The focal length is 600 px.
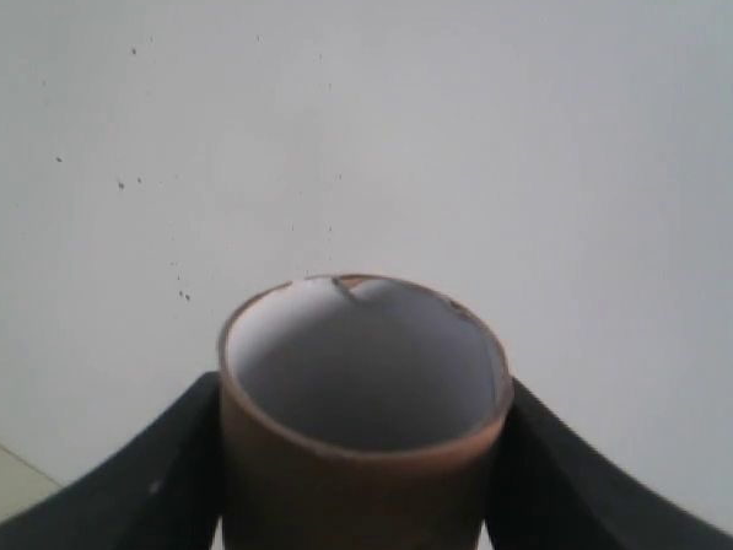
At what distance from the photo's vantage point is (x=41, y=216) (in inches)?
27.94

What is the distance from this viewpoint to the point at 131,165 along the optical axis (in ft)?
2.06

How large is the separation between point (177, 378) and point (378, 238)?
0.31 meters

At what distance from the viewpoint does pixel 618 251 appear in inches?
17.62

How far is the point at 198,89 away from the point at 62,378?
1.400ft

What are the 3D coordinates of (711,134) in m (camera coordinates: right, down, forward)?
(0.227, -0.093, 0.401)

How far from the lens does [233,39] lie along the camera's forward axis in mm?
530

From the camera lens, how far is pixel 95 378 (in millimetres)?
738

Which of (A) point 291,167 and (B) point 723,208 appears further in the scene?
(A) point 291,167

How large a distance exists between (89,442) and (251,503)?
2.541 ft

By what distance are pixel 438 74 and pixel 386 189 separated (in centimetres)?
10.3

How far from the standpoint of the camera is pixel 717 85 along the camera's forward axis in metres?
0.39

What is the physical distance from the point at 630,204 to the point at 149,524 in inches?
16.94

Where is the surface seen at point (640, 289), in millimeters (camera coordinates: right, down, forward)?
(200, 10, 448)

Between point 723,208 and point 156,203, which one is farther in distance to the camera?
point 156,203

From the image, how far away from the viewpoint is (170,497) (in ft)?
0.26

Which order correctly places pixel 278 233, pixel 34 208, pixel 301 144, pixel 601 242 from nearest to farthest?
pixel 601 242, pixel 301 144, pixel 278 233, pixel 34 208

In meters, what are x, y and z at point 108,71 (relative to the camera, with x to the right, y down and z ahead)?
(-0.260, -0.205, 0.605)

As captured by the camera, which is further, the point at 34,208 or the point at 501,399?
the point at 34,208

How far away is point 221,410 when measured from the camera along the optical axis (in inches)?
3.95

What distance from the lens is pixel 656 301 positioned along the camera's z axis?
44.6 centimetres

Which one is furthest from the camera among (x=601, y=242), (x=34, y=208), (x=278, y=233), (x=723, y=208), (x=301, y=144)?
(x=34, y=208)

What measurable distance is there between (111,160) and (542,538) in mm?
647
